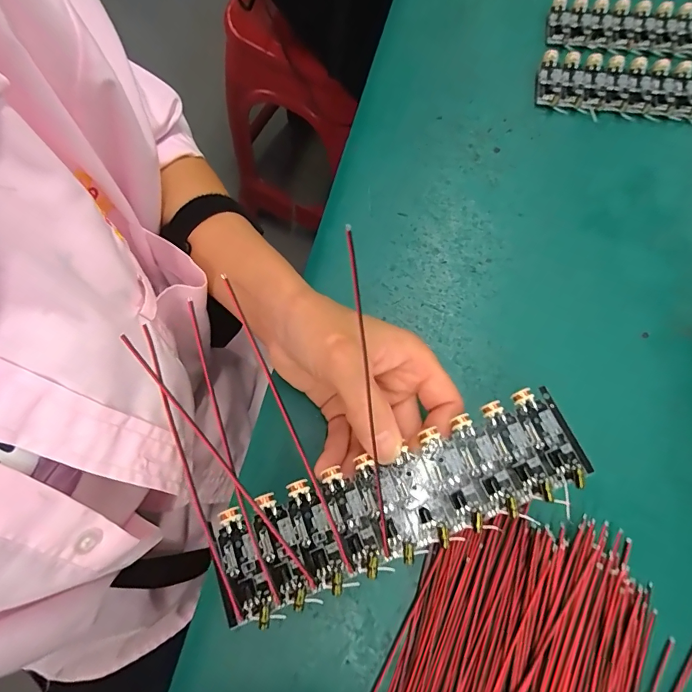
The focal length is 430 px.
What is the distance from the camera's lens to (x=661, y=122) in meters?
0.304

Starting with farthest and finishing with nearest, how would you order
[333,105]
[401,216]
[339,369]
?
[333,105], [401,216], [339,369]

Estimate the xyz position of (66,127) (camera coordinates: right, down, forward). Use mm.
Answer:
(-124, -97, 189)

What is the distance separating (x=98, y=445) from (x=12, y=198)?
4.20 inches

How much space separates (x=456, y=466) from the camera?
0.188m

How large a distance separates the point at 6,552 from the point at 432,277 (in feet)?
0.818

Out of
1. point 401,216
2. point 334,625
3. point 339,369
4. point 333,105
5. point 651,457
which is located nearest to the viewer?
point 339,369

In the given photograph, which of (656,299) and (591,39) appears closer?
(656,299)

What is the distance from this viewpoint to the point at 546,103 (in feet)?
1.017

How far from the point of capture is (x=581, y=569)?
20.7 centimetres

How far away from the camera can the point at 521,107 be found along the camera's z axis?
0.310 meters

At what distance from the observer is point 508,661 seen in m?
0.195

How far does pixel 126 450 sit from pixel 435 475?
0.477 ft

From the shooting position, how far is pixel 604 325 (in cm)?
25.7

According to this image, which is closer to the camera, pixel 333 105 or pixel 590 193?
pixel 590 193

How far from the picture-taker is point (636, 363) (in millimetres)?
251

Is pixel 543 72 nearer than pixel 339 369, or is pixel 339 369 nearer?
pixel 339 369

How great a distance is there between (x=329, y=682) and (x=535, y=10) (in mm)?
482

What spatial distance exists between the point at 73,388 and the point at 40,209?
7.4cm

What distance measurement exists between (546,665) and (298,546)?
0.128 metres

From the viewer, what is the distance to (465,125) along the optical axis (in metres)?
0.308

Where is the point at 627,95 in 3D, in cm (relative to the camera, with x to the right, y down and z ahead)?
(20.3, -18.1, 30.8)

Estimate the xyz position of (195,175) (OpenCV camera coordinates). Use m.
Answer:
(-0.105, -0.119, 0.297)
